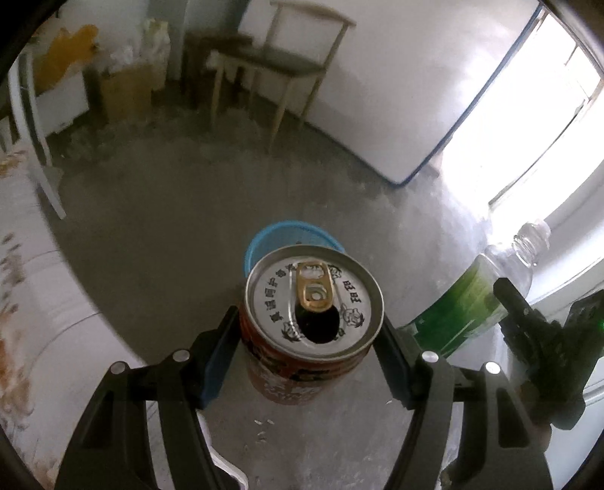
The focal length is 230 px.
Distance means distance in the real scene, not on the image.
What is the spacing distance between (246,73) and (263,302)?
1.399 meters

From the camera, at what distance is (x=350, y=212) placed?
91.7 centimetres

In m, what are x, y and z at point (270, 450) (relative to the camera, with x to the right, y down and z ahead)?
(-0.080, 0.500, 0.433)

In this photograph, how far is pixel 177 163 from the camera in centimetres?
75.1

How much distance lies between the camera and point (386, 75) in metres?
0.761

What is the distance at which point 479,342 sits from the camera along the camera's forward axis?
0.850 meters

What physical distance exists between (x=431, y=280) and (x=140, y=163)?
51.11 inches

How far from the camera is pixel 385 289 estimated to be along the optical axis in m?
0.793

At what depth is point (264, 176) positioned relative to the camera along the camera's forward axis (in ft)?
2.804

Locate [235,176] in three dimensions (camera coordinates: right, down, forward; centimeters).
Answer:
(-24.4, -28.7, 80.7)

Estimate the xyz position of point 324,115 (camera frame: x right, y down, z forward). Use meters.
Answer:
(0.119, -0.716, 1.048)

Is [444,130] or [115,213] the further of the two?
[444,130]

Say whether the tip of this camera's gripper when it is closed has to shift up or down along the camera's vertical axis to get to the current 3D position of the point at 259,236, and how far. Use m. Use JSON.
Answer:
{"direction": "up", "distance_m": 0.072}

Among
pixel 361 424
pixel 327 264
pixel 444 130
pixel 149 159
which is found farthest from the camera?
pixel 444 130

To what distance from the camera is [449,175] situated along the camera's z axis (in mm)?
1621

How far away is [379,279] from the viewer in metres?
0.806

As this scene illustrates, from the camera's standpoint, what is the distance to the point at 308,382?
0.083 meters

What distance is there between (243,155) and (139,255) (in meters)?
0.567

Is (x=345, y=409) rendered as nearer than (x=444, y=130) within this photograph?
Yes

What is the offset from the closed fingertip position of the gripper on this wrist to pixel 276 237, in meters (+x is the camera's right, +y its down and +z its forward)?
(-0.058, -0.075, 0.406)

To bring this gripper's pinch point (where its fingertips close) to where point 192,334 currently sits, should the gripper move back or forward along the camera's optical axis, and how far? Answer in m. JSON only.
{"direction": "forward", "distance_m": 0.388}

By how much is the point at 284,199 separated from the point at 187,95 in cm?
94.1

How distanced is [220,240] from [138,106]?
0.957 meters

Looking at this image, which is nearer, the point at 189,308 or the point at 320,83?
the point at 189,308

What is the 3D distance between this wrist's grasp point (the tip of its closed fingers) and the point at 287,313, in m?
0.049

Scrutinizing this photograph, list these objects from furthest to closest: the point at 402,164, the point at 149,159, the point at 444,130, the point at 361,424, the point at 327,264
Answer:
the point at 402,164 > the point at 444,130 > the point at 149,159 > the point at 361,424 > the point at 327,264

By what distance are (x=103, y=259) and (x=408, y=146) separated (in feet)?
4.290
